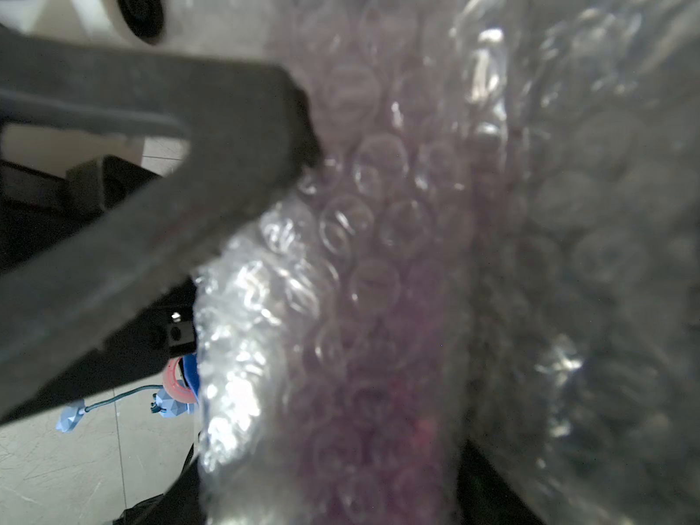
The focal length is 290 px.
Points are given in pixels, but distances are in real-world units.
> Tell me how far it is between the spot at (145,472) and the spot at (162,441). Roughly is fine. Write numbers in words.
six centimetres
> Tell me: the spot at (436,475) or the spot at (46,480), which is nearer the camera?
the spot at (436,475)
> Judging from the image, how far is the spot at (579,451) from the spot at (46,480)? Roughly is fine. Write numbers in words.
eighty-five centimetres
